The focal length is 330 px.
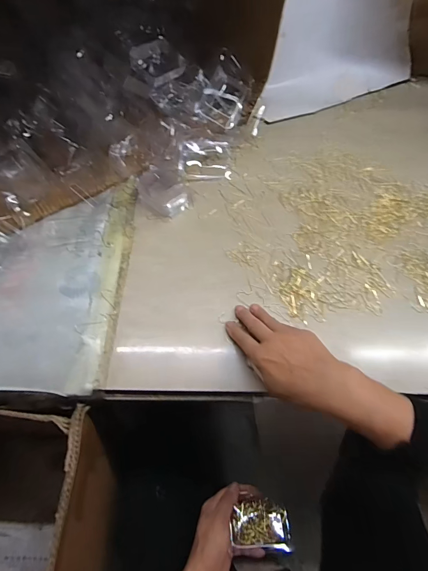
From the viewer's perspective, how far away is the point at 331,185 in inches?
22.85

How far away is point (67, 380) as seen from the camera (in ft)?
1.35

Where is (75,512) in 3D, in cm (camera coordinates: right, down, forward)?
(-16.6, 27.1, 39.2)

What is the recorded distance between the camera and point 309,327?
17.45 inches

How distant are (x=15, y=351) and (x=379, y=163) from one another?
67.3 cm

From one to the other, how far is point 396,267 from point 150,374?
0.39m

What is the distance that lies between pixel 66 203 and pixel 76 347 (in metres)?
0.27

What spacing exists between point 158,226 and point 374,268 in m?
0.34

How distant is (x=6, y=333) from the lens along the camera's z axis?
0.44m

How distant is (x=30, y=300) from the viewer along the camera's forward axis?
469mm

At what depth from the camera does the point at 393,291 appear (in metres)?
0.47

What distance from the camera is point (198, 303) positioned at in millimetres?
465

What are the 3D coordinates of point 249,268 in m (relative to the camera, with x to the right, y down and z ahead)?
(0.054, -0.025, 0.491)

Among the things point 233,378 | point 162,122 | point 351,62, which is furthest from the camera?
point 351,62

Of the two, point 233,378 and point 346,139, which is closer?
point 233,378

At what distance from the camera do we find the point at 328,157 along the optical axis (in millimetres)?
619

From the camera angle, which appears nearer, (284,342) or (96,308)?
(284,342)

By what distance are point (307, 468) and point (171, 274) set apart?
438 mm

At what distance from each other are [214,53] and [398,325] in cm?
53.6

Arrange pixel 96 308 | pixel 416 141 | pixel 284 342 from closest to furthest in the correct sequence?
pixel 284 342, pixel 96 308, pixel 416 141

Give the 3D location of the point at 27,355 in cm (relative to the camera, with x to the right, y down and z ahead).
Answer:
(-24.3, 9.1, 42.9)

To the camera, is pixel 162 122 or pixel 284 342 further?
pixel 162 122

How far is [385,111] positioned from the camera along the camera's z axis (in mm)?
698
